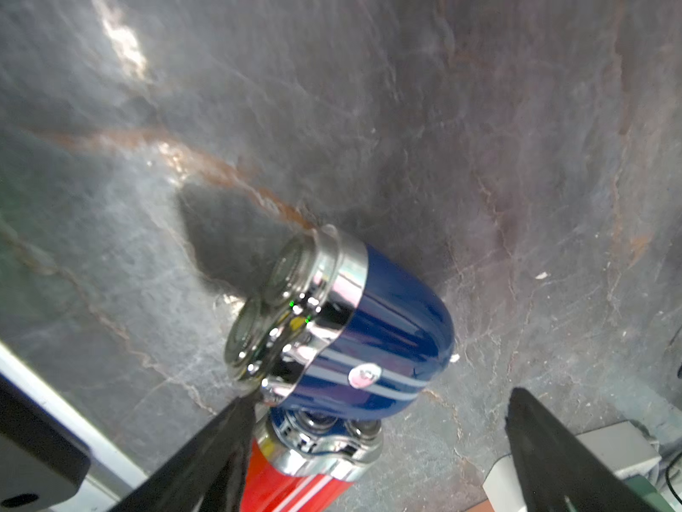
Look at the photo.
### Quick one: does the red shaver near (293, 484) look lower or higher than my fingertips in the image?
lower

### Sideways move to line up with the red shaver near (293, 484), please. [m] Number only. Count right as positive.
-0.030

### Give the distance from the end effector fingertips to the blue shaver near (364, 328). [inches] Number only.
1.5

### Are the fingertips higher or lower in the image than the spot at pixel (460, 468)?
higher

